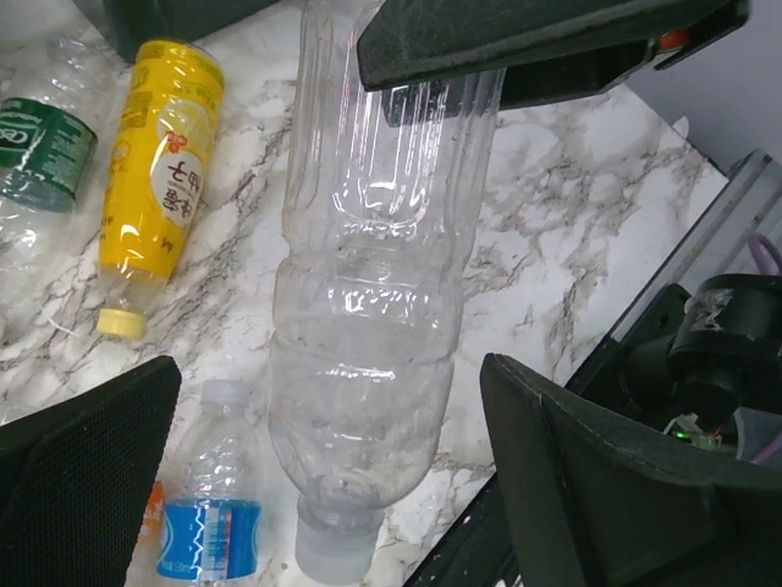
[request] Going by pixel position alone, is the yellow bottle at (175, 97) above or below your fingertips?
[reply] above
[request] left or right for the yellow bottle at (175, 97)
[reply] left
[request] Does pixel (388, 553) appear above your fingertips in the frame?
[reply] no
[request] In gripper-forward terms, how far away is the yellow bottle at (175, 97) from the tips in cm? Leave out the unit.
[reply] 27.1
